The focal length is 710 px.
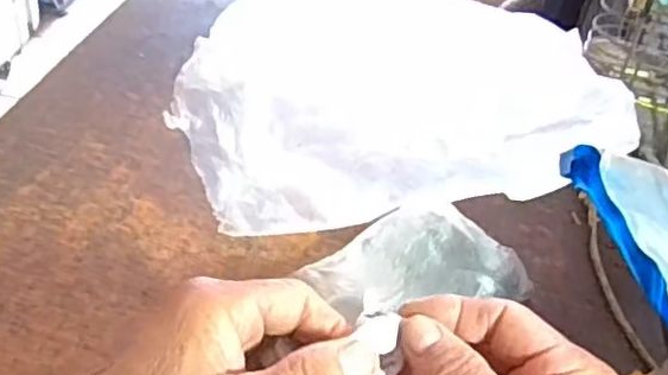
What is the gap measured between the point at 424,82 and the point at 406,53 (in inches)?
0.94

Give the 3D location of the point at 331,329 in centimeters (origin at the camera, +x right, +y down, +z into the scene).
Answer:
(-0.1, 6.2, 30.9)

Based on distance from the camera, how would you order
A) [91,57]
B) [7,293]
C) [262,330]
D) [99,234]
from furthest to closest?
[91,57] → [99,234] → [7,293] → [262,330]

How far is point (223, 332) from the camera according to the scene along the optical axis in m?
0.28

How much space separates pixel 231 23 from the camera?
1.582 feet

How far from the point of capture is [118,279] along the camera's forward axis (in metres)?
0.42

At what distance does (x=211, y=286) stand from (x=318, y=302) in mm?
49

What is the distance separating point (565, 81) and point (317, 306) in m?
0.26

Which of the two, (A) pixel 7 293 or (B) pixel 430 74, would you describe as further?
(B) pixel 430 74

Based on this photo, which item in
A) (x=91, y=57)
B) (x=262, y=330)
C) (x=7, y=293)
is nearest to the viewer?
(x=262, y=330)

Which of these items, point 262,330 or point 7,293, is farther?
point 7,293

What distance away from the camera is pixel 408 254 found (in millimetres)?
431

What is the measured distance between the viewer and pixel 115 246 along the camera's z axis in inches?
17.45

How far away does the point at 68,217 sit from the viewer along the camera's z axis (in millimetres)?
456

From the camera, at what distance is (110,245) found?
444mm

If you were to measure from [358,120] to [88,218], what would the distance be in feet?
0.66

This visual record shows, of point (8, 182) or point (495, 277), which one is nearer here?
point (495, 277)

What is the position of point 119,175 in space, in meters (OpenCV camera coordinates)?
(-0.150, -0.009, 0.491)

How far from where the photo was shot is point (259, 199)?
43.3cm

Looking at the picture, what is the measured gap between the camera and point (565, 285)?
461 mm

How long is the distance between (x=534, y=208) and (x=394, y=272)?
0.13 m

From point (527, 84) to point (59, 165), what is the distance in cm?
32.7

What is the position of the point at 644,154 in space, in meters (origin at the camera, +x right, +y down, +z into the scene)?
(0.244, -0.026, 0.565)
